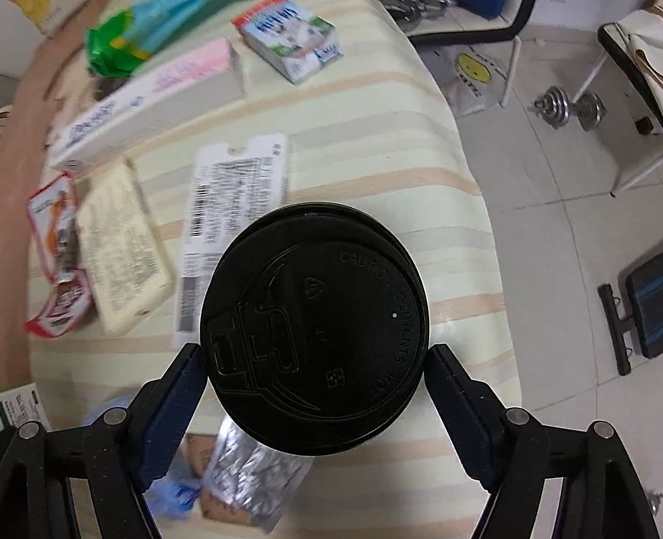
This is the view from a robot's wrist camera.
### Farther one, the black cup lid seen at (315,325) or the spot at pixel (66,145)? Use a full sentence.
Between the black cup lid seen at (315,325) and the spot at pixel (66,145), the one lying at greater depth is the spot at pixel (66,145).

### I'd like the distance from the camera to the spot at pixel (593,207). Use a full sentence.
The camera is separated from the spot at pixel (593,207) by 0.833 metres.

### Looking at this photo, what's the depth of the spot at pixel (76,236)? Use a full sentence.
The distance from the camera to the spot at pixel (76,236) is 0.234 metres.

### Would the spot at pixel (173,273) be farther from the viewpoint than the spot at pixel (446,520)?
Yes

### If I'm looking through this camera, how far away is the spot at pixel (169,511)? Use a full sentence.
The spot at pixel (169,511) is at a depth of 0.186 metres.

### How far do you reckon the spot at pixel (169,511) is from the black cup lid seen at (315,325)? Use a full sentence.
Taking depth into account, the spot at pixel (169,511) and the black cup lid seen at (315,325) are 0.221 metres apart.

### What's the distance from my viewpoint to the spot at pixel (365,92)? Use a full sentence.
In camera coordinates, the spot at pixel (365,92) has a depth of 0.215 metres.

